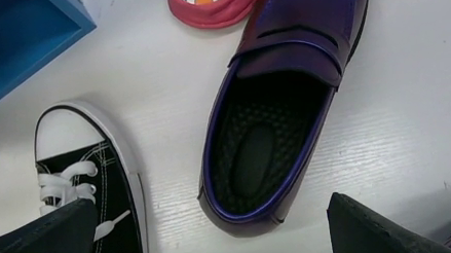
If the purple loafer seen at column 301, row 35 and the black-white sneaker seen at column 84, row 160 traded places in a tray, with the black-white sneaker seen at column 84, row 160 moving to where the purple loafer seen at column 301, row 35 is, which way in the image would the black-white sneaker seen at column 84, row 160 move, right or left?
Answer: right
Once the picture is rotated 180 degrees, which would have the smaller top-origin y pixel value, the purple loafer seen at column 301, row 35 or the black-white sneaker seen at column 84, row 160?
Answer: the black-white sneaker
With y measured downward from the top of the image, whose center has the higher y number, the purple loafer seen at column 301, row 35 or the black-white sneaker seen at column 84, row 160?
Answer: the black-white sneaker
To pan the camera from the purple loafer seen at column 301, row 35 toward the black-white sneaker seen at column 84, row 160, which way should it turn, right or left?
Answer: left
